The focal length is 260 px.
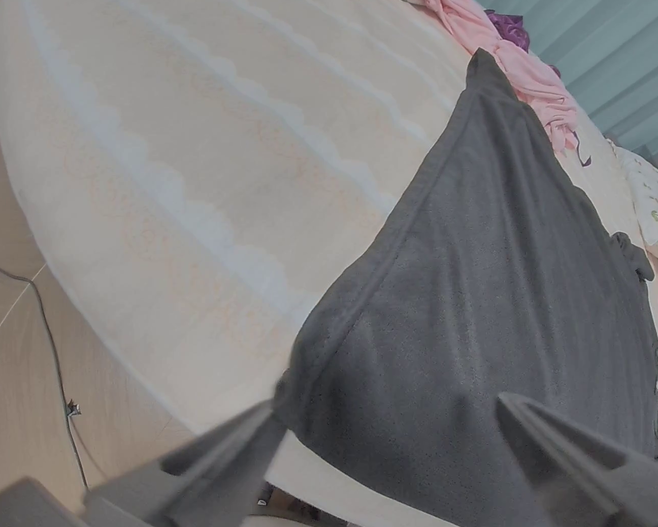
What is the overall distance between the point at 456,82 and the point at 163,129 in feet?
0.918

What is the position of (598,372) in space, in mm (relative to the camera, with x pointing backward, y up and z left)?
(-150, -103, -242)

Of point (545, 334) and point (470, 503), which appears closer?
point (470, 503)

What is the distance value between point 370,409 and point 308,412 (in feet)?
0.084

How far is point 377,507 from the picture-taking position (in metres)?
0.092

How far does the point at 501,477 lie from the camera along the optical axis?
3.91 inches

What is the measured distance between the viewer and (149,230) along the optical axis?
0.336 feet

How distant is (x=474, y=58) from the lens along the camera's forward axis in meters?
0.244

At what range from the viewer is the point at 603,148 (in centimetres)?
55.5

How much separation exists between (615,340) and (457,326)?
0.265 metres

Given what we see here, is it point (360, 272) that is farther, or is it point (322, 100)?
point (322, 100)

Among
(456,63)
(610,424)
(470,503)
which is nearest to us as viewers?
(470,503)

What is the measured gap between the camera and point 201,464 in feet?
0.196

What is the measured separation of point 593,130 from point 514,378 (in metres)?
1.093

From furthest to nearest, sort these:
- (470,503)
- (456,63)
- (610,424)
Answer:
(456,63)
(610,424)
(470,503)

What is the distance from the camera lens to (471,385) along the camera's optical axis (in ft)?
0.361

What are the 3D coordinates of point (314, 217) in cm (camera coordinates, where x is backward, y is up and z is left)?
(-12.5, 2.1, 0.7)

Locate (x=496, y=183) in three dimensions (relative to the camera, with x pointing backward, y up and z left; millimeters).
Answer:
(-180, 67, -132)

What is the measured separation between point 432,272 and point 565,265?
169mm

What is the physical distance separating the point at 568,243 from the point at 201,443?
0.312 m

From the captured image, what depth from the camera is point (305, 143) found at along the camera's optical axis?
13.9 cm

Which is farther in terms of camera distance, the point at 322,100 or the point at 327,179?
the point at 322,100

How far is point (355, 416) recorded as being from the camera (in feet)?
0.322
